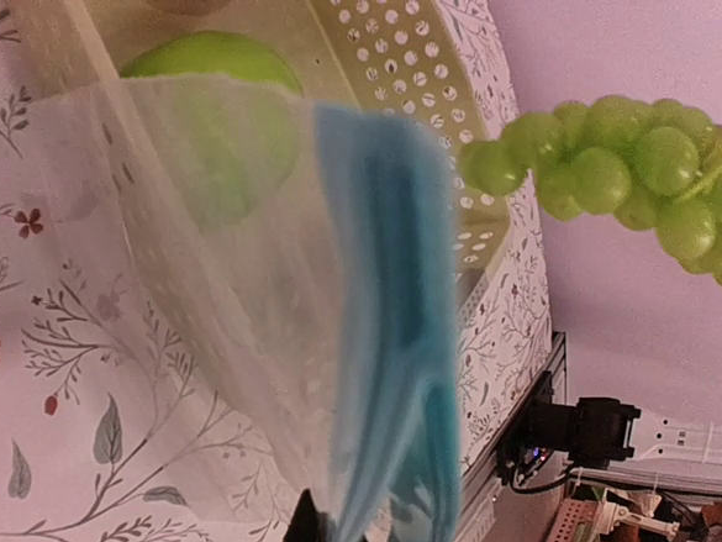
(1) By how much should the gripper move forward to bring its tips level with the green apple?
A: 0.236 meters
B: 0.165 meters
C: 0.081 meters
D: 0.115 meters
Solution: C
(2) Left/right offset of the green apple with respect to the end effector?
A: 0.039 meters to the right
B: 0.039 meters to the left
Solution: B
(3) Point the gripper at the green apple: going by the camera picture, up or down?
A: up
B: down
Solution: A
